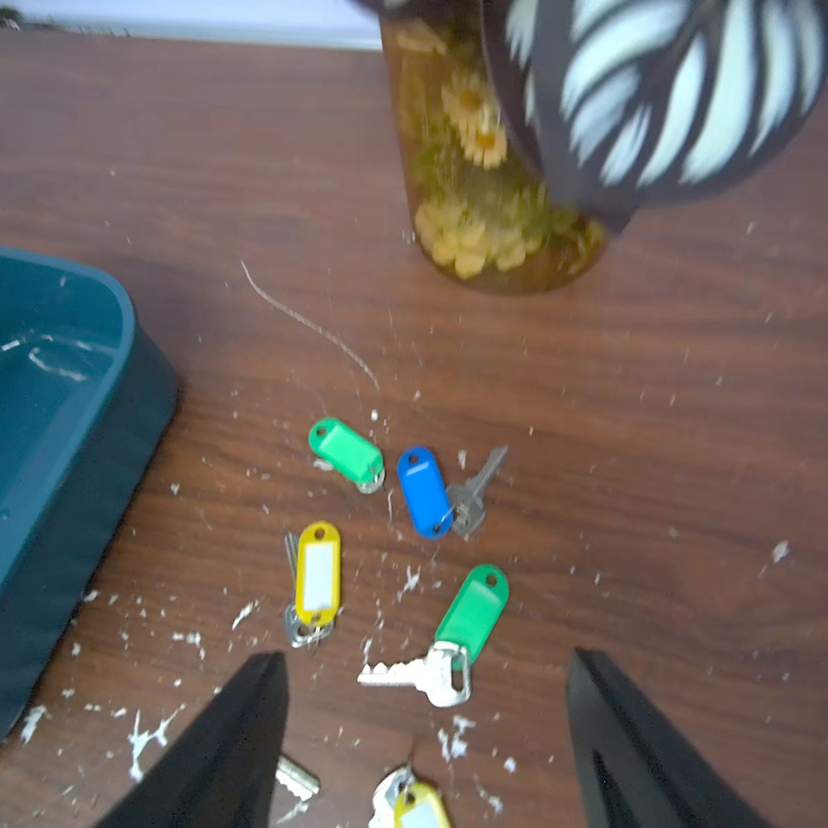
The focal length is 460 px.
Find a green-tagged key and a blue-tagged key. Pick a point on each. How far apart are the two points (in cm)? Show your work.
Green-tagged key: at (353, 455), depth ≈ 26.6 cm
Blue-tagged key: at (417, 467), depth ≈ 26.2 cm
Offset across the image ≈ 3.7 cm
Depth offset = 26.6 - 26.2 = 0.4 cm
Total distance = √(offset across the image² + depth offset²) = √(3.7² + 0.4²) = 3.7 cm
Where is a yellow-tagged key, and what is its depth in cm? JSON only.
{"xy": [321, 541], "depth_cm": 25.1}
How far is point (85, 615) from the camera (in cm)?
24.6
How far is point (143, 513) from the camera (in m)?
0.268
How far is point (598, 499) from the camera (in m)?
0.255
